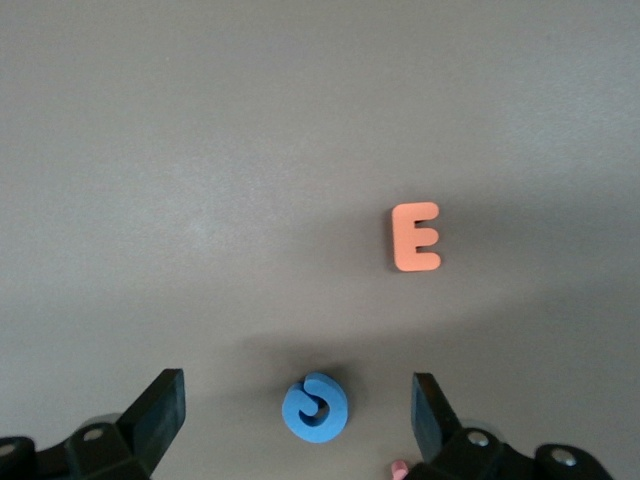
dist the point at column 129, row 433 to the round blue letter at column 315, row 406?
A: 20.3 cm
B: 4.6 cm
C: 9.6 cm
C
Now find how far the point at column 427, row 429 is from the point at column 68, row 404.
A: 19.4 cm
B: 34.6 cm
A
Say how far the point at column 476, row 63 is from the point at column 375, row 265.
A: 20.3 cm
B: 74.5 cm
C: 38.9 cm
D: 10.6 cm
D
